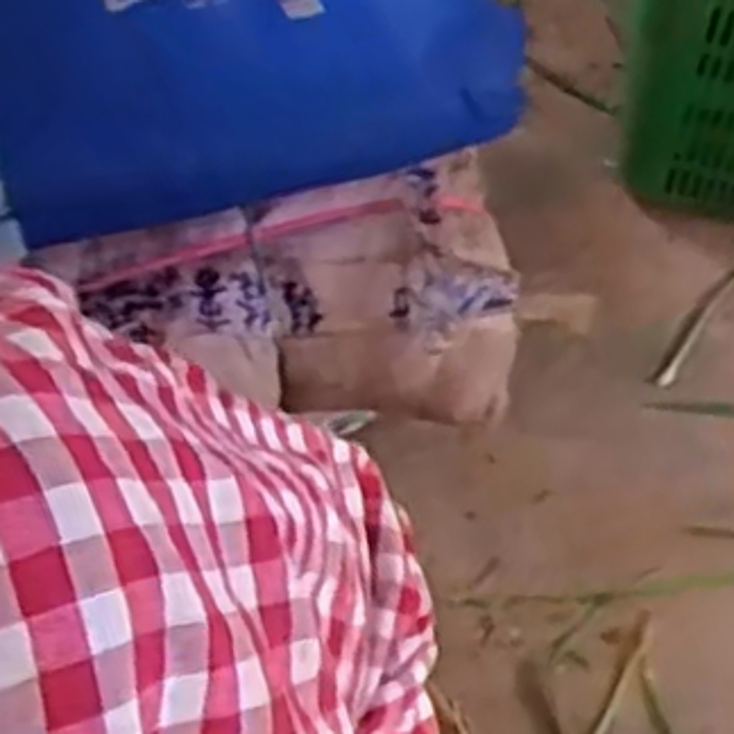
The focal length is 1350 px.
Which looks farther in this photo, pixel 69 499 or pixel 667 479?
pixel 667 479

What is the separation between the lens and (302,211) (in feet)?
2.940

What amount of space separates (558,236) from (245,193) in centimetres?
37.3

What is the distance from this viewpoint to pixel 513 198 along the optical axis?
1223mm

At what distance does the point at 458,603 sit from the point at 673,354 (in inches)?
10.71

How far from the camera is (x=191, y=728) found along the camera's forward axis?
0.226 meters

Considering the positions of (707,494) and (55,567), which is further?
(707,494)

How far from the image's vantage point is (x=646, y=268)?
1.120 m

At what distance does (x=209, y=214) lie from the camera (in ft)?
2.933

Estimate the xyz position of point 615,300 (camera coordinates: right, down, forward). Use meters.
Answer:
(0.206, -0.056, 1.109)

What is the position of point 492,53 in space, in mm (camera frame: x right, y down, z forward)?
(80, -200, 851)

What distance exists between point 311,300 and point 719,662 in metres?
0.384

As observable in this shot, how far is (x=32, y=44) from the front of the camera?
0.905m

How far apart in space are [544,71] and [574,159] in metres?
0.098

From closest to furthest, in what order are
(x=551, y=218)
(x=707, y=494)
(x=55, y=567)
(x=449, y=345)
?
(x=55, y=567) < (x=449, y=345) < (x=707, y=494) < (x=551, y=218)

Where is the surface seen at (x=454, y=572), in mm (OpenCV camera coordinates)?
(65, 150, 1001)

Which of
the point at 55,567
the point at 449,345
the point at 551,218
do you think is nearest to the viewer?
the point at 55,567

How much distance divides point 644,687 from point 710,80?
0.459 m

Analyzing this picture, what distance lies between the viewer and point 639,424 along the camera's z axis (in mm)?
1050

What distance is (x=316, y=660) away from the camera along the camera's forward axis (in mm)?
270

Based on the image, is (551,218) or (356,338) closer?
(356,338)

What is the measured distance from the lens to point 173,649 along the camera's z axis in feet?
0.725

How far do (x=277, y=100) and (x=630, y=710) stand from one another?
474mm
